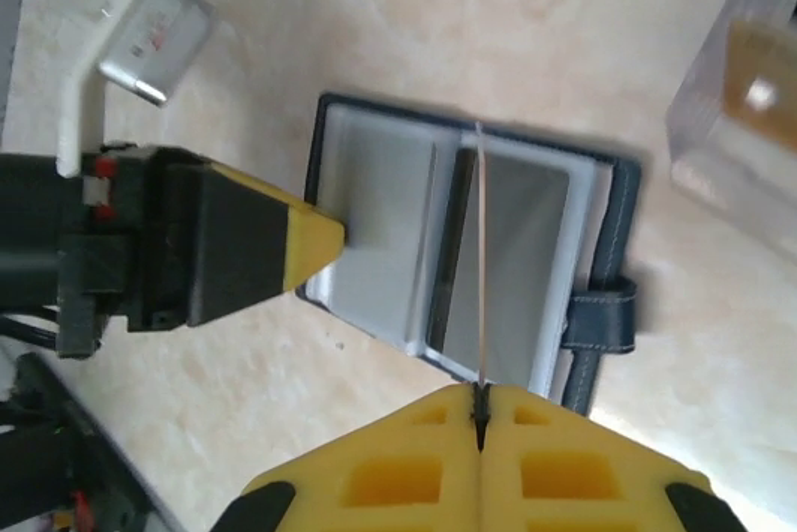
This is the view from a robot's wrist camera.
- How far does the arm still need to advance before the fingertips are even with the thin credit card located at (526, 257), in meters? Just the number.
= 0.115
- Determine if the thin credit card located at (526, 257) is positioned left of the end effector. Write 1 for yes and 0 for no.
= 0
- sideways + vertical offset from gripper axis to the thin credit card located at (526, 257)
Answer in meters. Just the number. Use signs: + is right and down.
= [0.017, 0.041]
